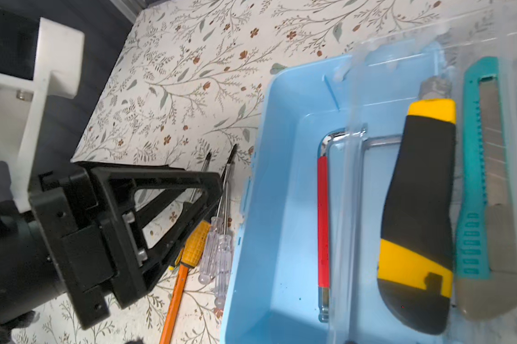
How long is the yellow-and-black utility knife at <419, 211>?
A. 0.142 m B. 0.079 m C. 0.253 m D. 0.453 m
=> A.
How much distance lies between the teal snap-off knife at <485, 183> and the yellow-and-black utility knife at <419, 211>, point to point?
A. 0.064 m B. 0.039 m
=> B.
